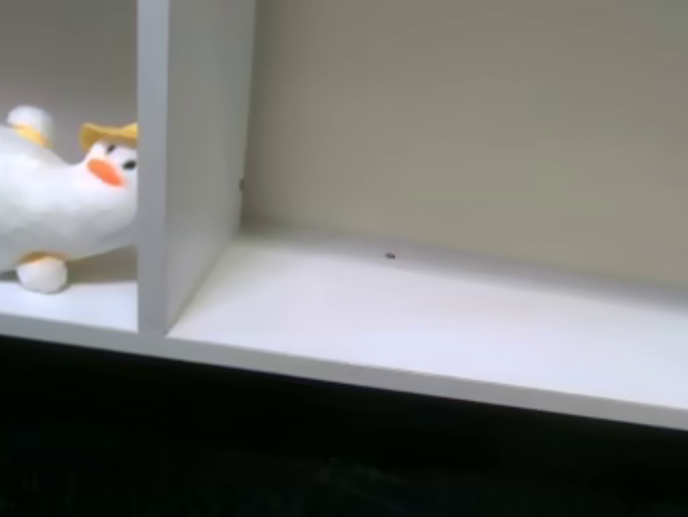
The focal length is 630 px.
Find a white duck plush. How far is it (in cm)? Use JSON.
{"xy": [14, 209], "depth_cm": 30.4}
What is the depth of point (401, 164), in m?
0.471
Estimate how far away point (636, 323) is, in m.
0.438
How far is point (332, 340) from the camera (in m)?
0.336
